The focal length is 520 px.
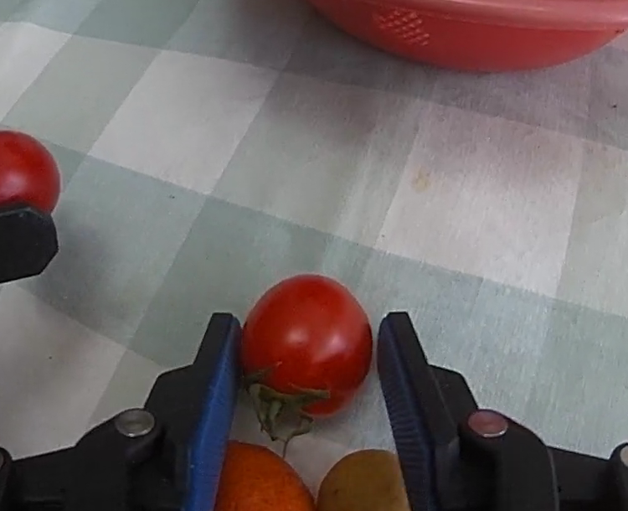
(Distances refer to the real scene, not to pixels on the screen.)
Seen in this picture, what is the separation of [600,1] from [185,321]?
136mm

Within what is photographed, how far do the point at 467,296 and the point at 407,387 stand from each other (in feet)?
0.159

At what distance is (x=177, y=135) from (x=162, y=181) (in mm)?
18

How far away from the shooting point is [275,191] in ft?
0.505

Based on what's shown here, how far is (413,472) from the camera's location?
8.2cm

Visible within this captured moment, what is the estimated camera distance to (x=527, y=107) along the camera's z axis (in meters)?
0.152

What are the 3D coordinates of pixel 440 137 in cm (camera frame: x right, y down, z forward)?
(4.0, -3.6, 15.3)

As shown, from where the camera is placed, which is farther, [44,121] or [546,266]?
[44,121]

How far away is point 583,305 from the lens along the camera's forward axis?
0.127 metres

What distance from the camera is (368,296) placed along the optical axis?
13.7 cm

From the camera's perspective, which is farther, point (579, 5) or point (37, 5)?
point (37, 5)

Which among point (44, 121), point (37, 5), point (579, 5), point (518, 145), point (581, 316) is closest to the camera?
point (579, 5)

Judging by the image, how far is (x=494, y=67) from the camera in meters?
0.146

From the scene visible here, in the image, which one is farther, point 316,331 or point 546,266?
point 546,266

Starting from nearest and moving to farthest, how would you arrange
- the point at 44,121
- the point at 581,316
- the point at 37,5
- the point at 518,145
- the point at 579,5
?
1. the point at 579,5
2. the point at 581,316
3. the point at 518,145
4. the point at 44,121
5. the point at 37,5

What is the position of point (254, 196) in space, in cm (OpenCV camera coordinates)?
(-1.8, -1.8, 15.4)

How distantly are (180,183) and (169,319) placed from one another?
45 millimetres

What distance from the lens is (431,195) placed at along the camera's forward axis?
146 mm

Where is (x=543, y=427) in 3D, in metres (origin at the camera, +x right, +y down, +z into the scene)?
(0.058, 0.045, 0.117)

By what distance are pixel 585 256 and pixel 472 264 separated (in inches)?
1.34

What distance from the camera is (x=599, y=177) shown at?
5.50 inches

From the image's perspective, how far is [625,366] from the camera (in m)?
0.119

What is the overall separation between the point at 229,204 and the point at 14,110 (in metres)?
0.113
